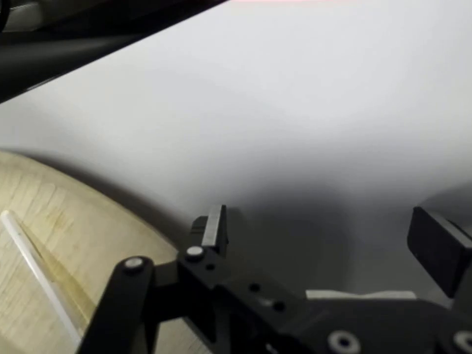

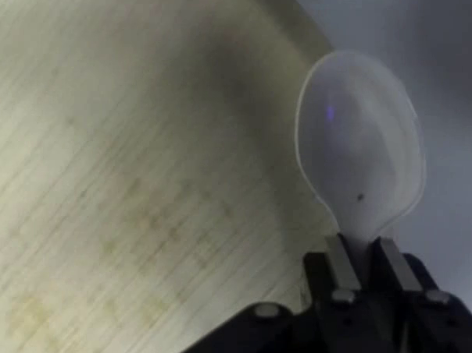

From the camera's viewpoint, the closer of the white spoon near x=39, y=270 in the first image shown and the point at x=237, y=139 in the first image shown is the point at x=237, y=139 in the first image shown.
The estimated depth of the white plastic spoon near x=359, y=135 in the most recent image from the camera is 17 cm.
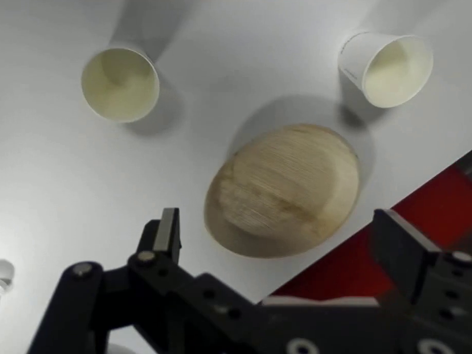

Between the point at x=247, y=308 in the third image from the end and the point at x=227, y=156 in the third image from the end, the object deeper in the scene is the point at x=227, y=156 in the third image from the end.
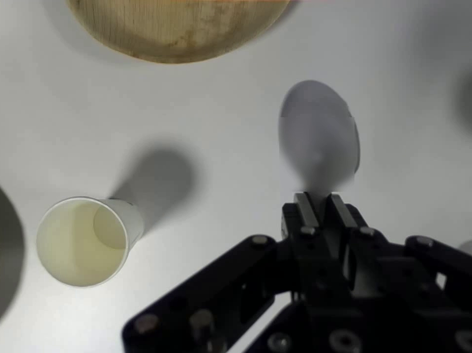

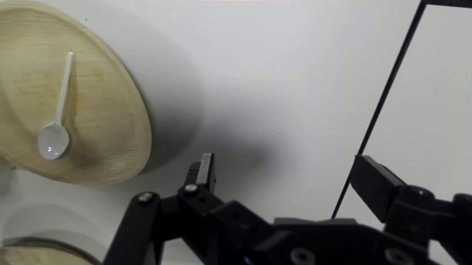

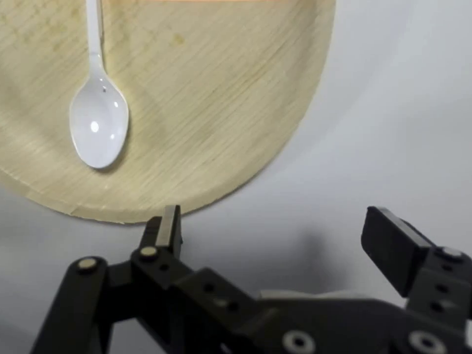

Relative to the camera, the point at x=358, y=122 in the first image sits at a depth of 15 cm.
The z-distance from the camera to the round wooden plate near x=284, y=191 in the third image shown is 57 cm.
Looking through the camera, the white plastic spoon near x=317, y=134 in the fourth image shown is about 17 cm away.
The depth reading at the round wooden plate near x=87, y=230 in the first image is 18 cm.
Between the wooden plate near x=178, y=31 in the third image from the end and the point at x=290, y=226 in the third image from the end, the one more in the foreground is the point at x=290, y=226 in the third image from the end.
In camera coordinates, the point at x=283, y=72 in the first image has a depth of 14 cm.
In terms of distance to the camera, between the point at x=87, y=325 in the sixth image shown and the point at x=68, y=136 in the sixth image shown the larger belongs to the point at x=68, y=136 in the sixth image shown.
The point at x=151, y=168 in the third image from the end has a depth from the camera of 38 cm.
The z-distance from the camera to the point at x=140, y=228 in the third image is 55 cm.
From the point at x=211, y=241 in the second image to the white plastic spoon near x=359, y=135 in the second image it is 7 cm.
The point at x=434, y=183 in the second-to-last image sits 39 cm from the camera.
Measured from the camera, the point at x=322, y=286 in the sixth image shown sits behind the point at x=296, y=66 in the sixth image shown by 6 cm.
